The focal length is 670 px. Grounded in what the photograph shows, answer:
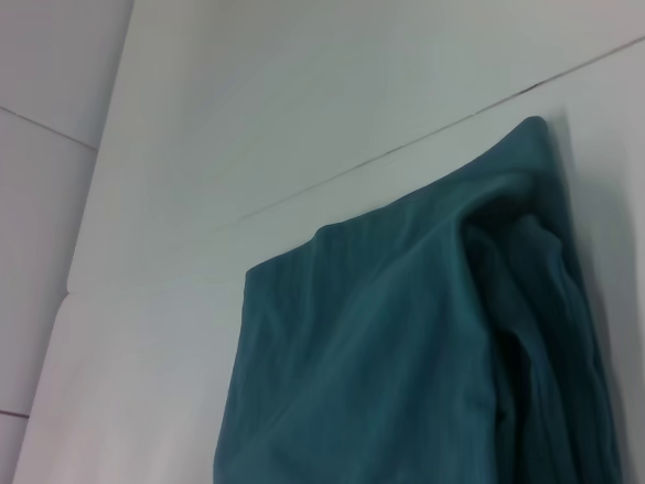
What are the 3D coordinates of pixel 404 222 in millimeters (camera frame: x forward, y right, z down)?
(434, 53, -13)

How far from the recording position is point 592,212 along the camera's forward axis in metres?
0.334

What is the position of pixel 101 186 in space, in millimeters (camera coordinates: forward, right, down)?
(909, -295, -74)

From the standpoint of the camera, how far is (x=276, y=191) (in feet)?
1.868

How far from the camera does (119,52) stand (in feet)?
3.402

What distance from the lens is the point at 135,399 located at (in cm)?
64.0

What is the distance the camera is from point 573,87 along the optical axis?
1.208 feet

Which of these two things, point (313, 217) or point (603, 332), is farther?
point (313, 217)

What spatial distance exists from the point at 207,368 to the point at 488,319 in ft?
1.029

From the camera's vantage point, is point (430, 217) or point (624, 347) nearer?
point (624, 347)

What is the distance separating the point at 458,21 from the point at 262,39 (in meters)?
0.276

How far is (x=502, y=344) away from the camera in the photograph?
299mm

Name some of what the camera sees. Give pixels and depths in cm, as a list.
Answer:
- blue shirt [400, 359]: 34.3 cm

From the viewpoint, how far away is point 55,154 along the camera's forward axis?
3.097ft

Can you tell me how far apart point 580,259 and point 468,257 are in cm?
5.6

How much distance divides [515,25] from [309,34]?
0.244m

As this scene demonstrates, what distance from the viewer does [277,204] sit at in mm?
561

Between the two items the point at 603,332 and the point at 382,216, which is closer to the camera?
the point at 603,332
